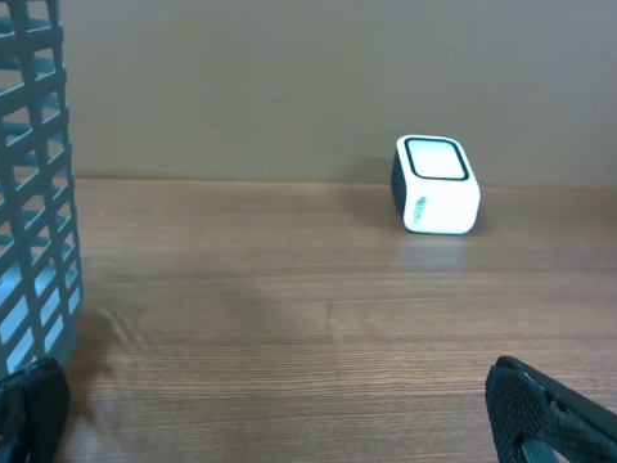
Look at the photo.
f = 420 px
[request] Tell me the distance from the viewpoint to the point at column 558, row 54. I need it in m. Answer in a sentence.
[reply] Looking through the camera, the point at column 558, row 54 is about 0.597 meters away.
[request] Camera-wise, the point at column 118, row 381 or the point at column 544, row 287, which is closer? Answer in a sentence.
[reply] Of the point at column 118, row 381 and the point at column 544, row 287, the camera is closer to the point at column 118, row 381.
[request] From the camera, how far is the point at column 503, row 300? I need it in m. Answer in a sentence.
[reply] Relative to the camera, the point at column 503, row 300 sits at a depth of 0.420 meters.
